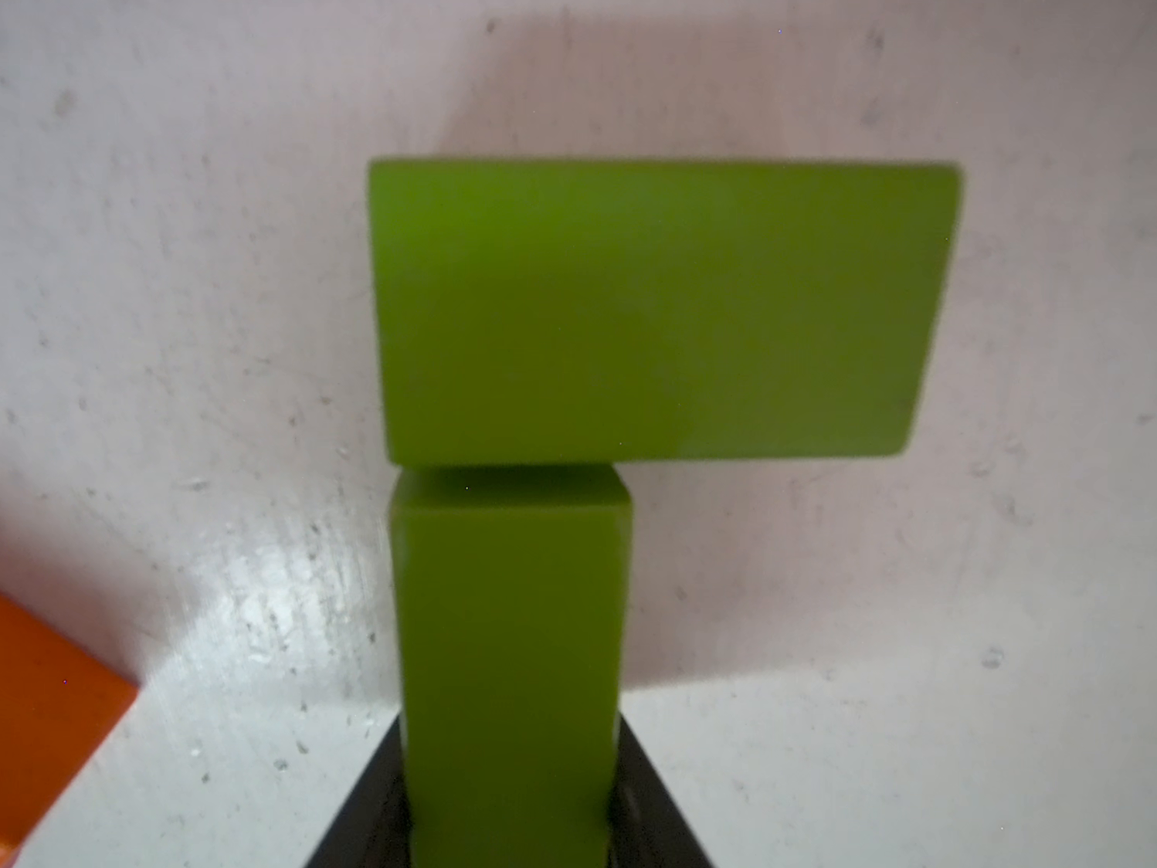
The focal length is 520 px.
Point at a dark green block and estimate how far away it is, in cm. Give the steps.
Pixel: (507, 618)
Endpoints: (402, 685), (619, 679)
Size in the image = sqrt((619 - 402)^2 + (685 - 679)^2) = 217 px
Physical size ≈ 2.9 cm
Depth = focal length * physical size / size in the image = 520 * 2.9 / 217 = 6.9 cm
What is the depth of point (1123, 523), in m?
0.100
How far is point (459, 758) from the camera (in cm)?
7.2
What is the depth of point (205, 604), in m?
0.095
